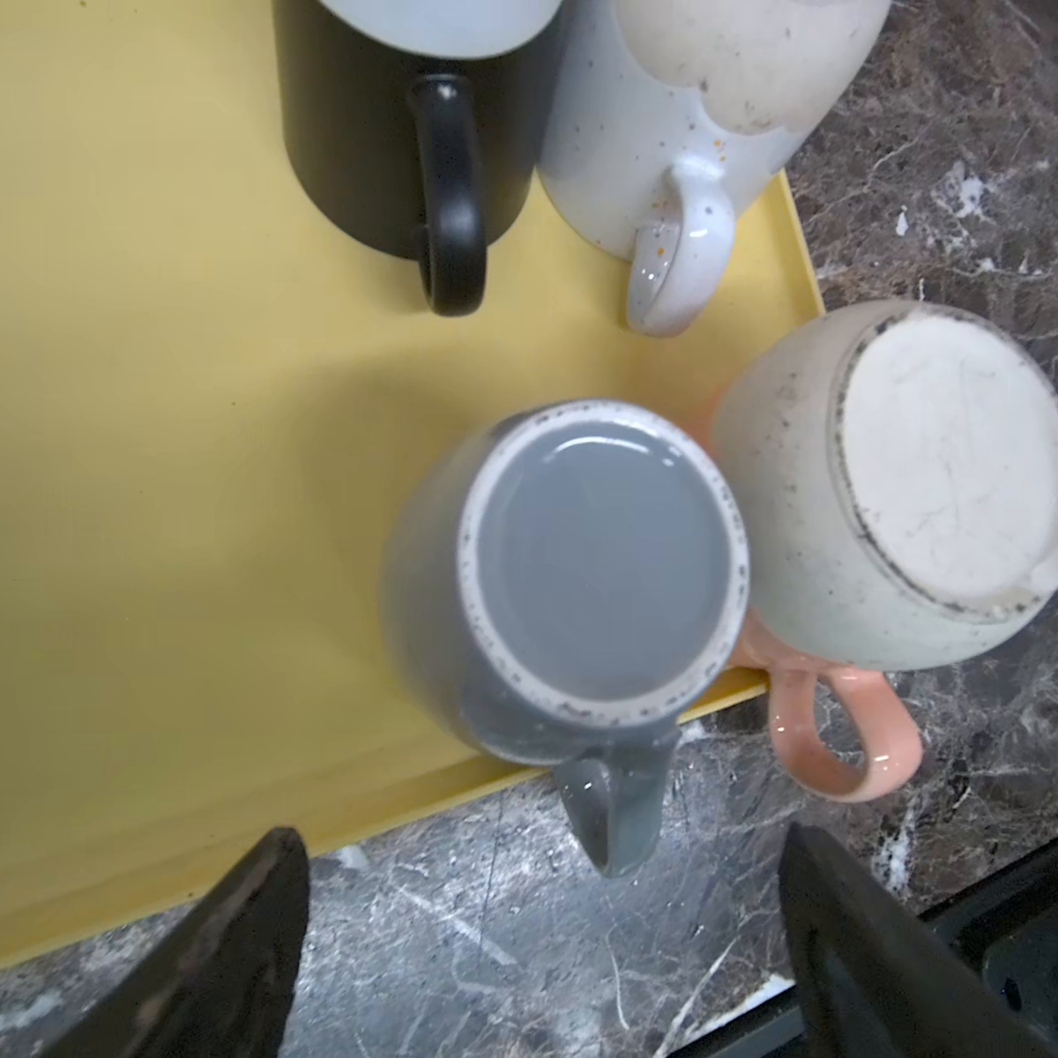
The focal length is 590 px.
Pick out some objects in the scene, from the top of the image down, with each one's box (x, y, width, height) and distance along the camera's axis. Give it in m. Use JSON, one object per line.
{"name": "black mug", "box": [273, 0, 290, 316], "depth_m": 0.179}
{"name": "white mug", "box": [540, 0, 350, 336], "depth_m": 0.168}
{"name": "gray mug", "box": [381, 400, 368, 476], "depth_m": 0.100}

